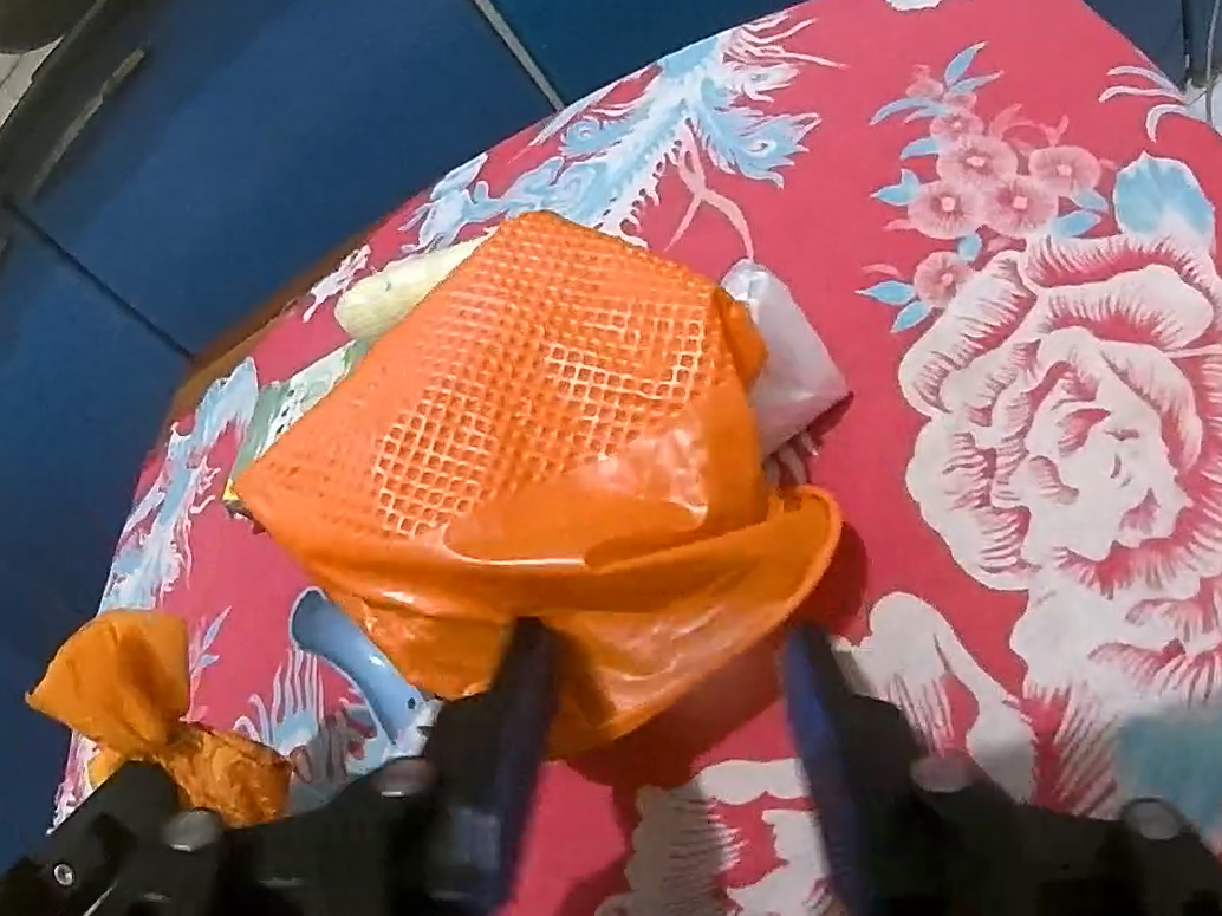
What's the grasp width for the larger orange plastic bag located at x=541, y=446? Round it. approximately 0.09m
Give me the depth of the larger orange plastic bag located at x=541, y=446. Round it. approximately 0.12m
